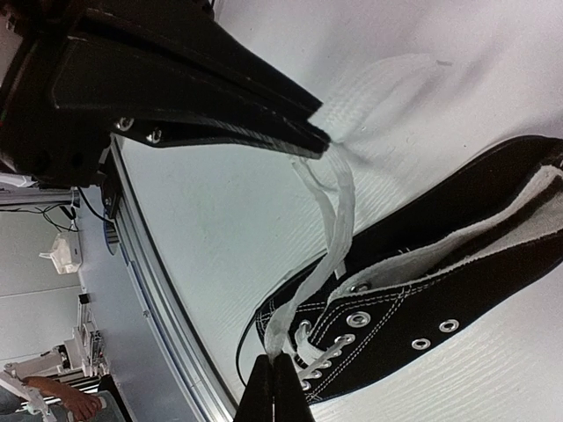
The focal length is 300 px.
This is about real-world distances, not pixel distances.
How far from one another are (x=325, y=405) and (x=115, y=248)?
43.0 cm

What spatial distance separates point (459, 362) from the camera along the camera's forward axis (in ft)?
0.448

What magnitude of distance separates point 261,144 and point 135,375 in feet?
2.040

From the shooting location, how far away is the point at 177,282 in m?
0.349

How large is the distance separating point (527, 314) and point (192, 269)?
0.303 m

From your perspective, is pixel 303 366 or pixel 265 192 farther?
pixel 265 192

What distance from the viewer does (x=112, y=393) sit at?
2.464ft

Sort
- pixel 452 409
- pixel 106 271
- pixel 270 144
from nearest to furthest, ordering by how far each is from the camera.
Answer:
pixel 270 144 < pixel 452 409 < pixel 106 271

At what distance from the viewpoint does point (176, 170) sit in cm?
33.1

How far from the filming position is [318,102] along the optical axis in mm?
80

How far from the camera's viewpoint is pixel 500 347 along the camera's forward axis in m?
0.120

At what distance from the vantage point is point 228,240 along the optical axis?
0.271 metres

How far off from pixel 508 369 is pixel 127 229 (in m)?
0.476

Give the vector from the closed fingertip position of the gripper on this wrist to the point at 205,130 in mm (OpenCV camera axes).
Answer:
(-28, -80, 11)

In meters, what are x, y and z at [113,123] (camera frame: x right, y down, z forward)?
(-0.057, -0.031, 0.094)

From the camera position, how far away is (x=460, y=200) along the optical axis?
4.38 inches

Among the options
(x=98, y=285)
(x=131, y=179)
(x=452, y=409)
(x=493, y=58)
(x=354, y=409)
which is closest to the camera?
(x=493, y=58)

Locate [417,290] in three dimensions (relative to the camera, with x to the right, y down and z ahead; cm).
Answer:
(5.9, 3.3, 11.3)

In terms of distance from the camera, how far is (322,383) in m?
0.163

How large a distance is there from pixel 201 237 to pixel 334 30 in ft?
0.743

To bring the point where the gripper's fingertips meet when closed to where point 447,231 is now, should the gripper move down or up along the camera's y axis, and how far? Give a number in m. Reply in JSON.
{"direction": "up", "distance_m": 0.043}

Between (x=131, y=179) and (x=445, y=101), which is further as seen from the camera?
(x=131, y=179)

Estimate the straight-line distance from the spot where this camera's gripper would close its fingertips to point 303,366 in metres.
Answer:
0.072

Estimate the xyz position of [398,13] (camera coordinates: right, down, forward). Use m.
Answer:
(0.076, -0.121, 0.148)

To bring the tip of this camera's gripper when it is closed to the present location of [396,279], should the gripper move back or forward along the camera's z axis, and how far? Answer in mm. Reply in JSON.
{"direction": "forward", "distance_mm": 25}

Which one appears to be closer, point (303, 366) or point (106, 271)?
point (303, 366)
